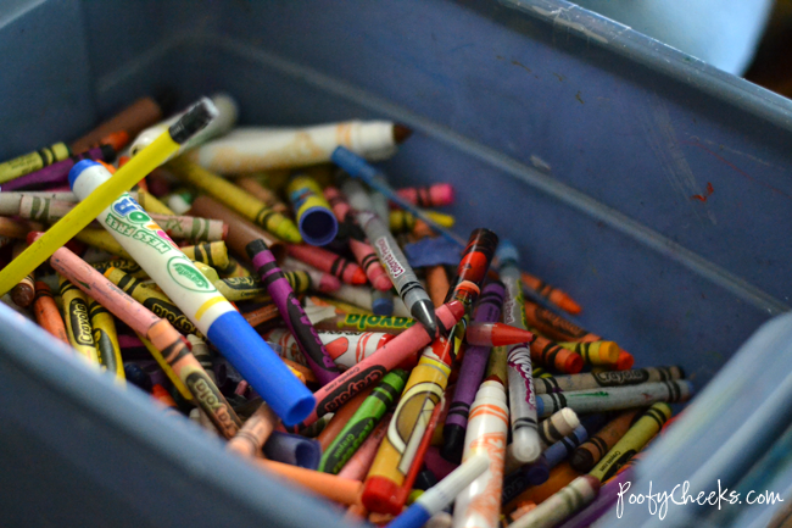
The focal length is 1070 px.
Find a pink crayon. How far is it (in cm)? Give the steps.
Pixel: (381, 362)
Endpoints: (301, 424), (463, 305)
Size in the image = √((463 − 301)² + (424 − 305)²) = 201 px
Physical size ≈ 8.2 cm
Distance = focal length × physical size ÷ size in the image = 1070 × 8.2 ÷ 201 = 43.7 cm
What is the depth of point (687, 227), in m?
0.473
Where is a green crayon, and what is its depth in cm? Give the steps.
Pixel: (363, 422)
Endpoints: (323, 471), (403, 371)
Size in the image = √((403 − 323)² + (471 − 371)²) = 128 px
Physical size ≈ 5.1 cm
Distance = focal length × physical size ÷ size in the image = 1070 × 5.1 ÷ 128 = 42.6 cm
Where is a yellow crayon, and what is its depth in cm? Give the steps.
Pixel: (235, 199)
Endpoints: (169, 161), (301, 239)
Size in the image = √((301 − 169)² + (239 − 161)²) = 153 px
Physical size ≈ 7.5 cm
Distance = focal length × physical size ÷ size in the image = 1070 × 7.5 ÷ 153 = 52.5 cm
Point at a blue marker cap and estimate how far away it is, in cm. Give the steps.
Pixel: (261, 367)
Endpoints: (217, 318), (306, 417)
Size in the image = √((306 − 217)² + (417 − 318)²) = 133 px
Physical size ≈ 5.1 cm
Distance = focal length × physical size ÷ size in the image = 1070 × 5.1 ÷ 133 = 41.0 cm
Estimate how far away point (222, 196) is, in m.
0.531
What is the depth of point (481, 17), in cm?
49.4
